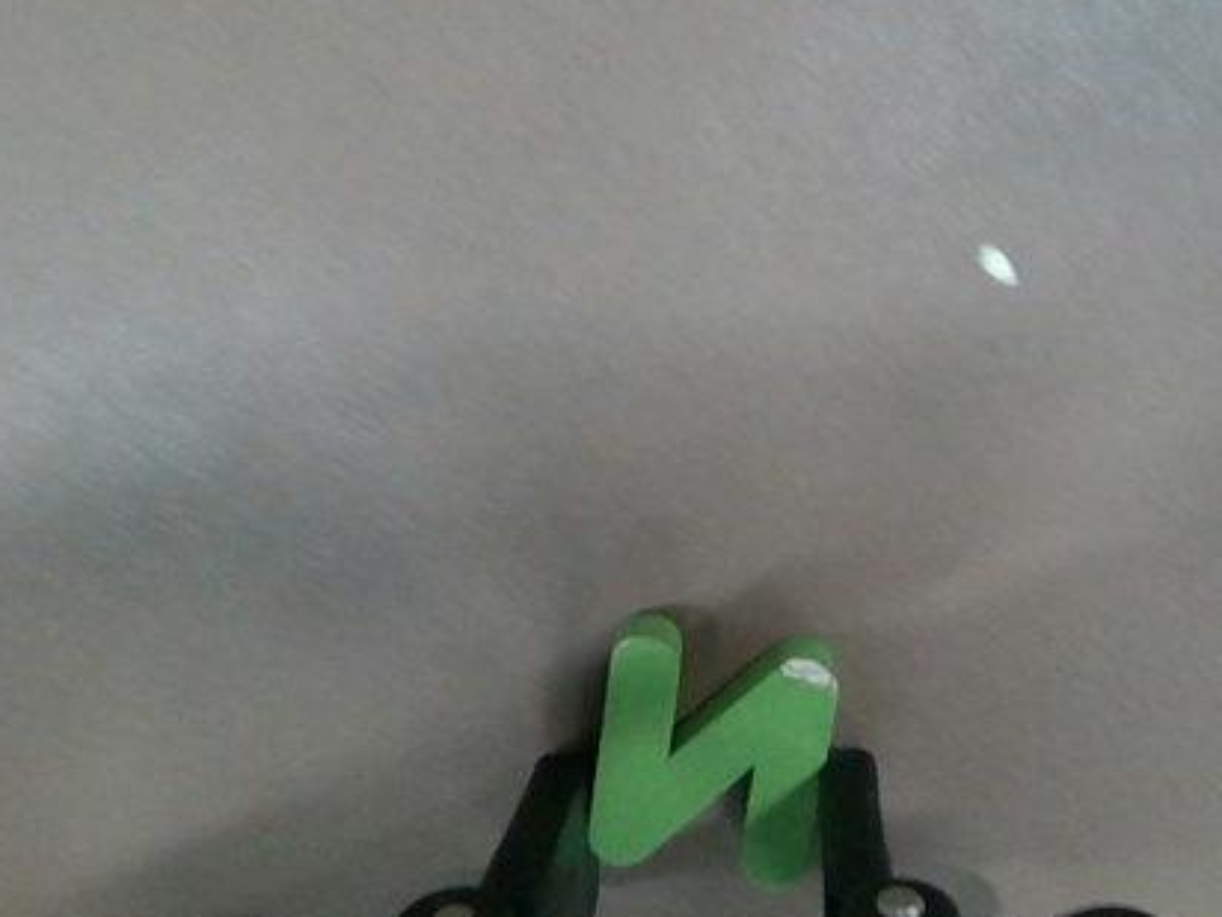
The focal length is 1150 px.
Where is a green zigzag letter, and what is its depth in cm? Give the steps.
Pixel: (760, 731)
Edges: (603, 735), (820, 766)
Apparent size = √((820 − 603)² + (766 − 735)²) = 219 px
Actual size ≈ 2.8 cm
Depth = focal length × actual size / apparent size = 1150 × 2.8 / 219 = 14.7 cm
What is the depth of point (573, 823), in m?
0.143
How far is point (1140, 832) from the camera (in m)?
0.156
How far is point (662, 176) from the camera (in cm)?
14.6
